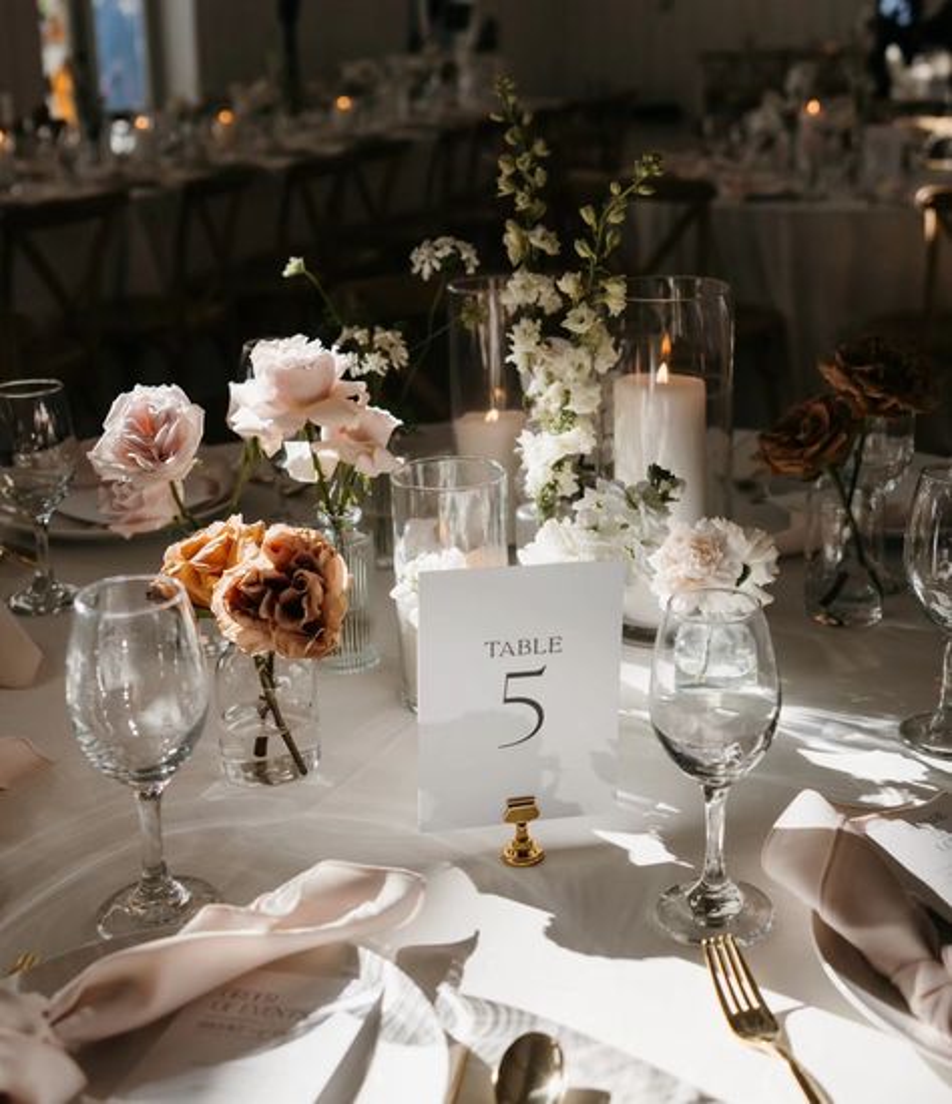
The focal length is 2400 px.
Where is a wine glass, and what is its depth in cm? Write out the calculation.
Position in the image: (139, 723)
Edge pixels: (127, 579), (155, 928)
Size in pixels = sqrt((155 - 127)^2 + (928 - 579)^2) = 350 px
Physical size: about 19.2 cm
Depth = focal length * physical size / size in pixels = 2400 * 19.2 / 350 = 131.7 cm
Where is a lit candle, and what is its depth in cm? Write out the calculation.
Position in the image: (665, 444)
Edge pixels: (651, 625), (665, 334)
Size in pixels = sqrt((665 - 651)^2 + (625 - 334)^2) = 291 px
Physical size: about 20.4 cm
Depth = focal length * physical size / size in pixels = 2400 * 20.4 / 291 = 168.2 cm
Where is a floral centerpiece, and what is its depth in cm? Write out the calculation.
Position in the image: (850, 470)
Edge pixels: (830, 623), (868, 338)
Size in pixels = sqrt((868 - 830)^2 + (623 - 338)^2) = 288 px
Physical size: about 20.8 cm
Depth = focal length * physical size / size in pixels = 2400 * 20.8 / 288 = 173.3 cm
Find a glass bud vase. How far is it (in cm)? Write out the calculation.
Position in the image: (358, 593)
Edge pixels: (350, 508), (358, 671)
Size in pixels = sqrt((358 - 350)^2 + (671 - 508)^2) = 163 px
Physical size: about 11.2 cm
Depth = focal length * physical size / size in pixels = 2400 * 11.2 / 163 = 164.9 cm
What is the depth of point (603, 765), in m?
1.422
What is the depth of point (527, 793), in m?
1.413
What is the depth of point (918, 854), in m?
1.339
